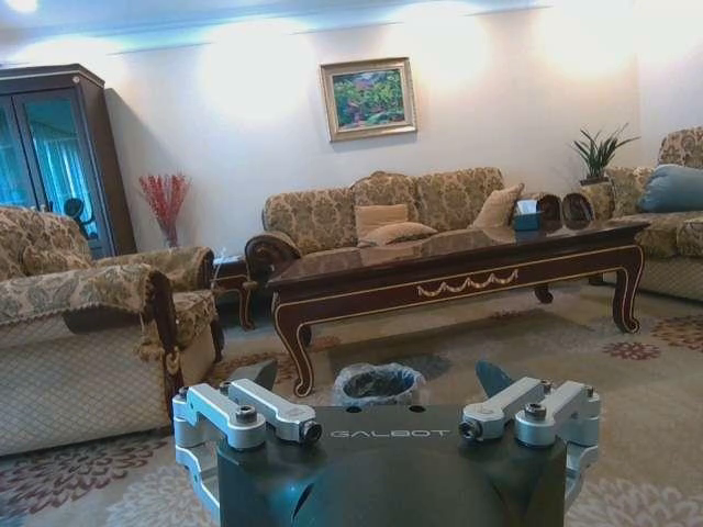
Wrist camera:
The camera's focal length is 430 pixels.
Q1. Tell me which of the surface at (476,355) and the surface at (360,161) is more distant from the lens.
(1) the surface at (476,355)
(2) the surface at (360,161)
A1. (2) the surface at (360,161)

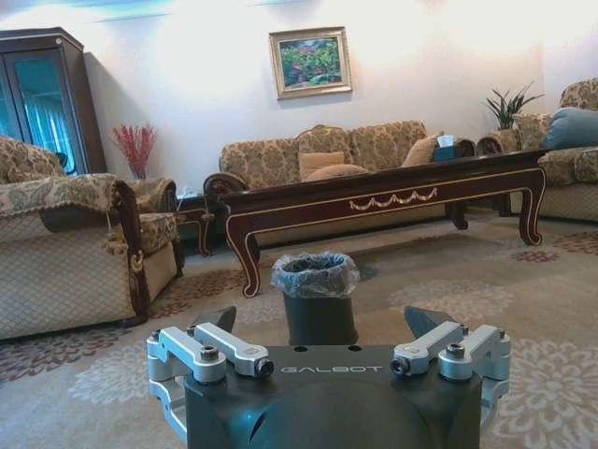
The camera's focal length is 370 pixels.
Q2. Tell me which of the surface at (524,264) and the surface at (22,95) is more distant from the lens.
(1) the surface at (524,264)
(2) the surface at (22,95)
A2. (2) the surface at (22,95)

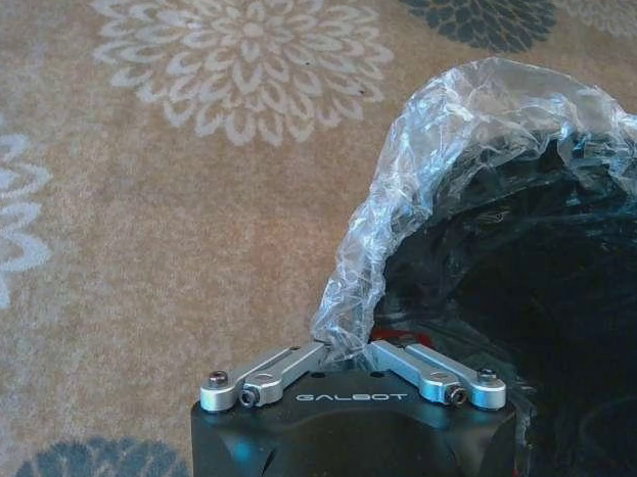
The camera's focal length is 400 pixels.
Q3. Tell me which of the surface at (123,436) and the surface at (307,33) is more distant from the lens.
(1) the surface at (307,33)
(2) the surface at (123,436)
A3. (1) the surface at (307,33)

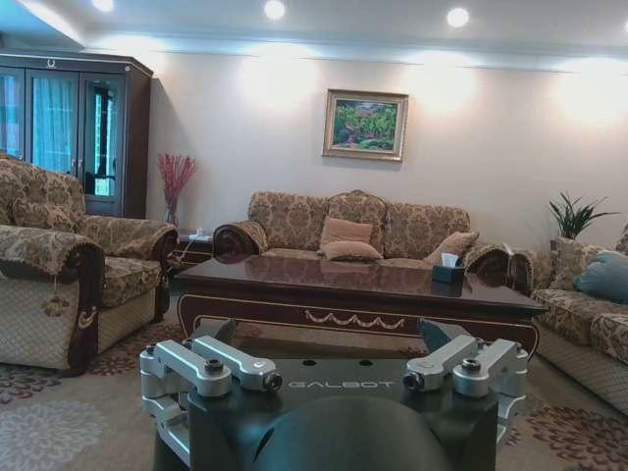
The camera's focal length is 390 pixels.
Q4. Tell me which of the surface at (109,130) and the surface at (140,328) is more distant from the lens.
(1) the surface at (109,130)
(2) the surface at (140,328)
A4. (1) the surface at (109,130)

